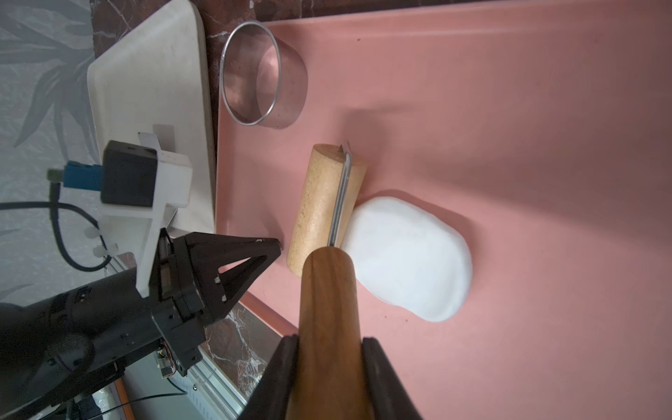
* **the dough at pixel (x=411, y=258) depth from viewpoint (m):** 0.169
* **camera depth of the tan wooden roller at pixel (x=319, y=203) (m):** 0.161
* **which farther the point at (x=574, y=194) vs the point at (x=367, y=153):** point at (x=367, y=153)
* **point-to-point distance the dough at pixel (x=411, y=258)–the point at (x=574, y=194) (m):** 0.092
